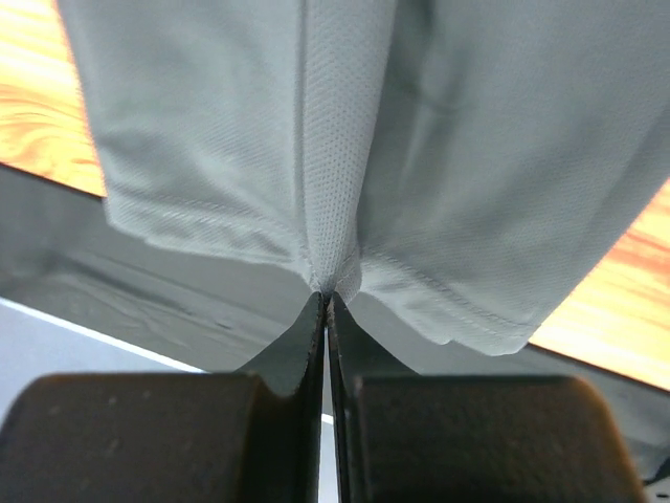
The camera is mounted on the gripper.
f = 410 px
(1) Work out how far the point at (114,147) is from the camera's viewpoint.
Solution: ~16.6 cm
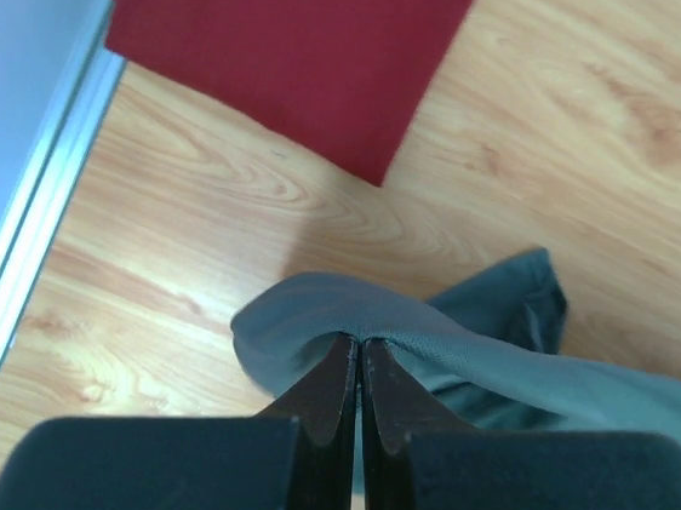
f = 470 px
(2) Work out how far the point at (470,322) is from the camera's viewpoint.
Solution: ~38.7 cm
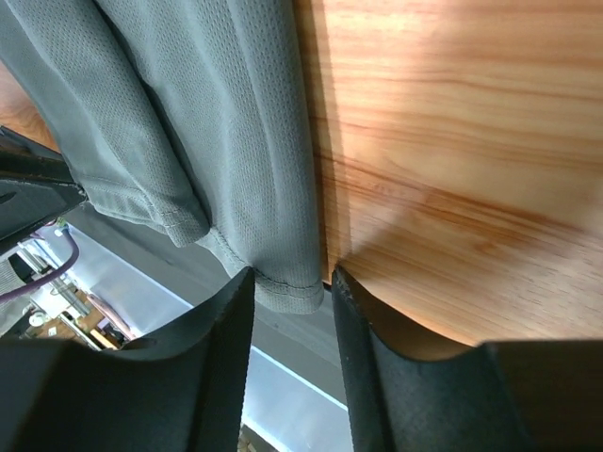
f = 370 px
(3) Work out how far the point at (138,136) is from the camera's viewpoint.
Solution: ~13.9 cm
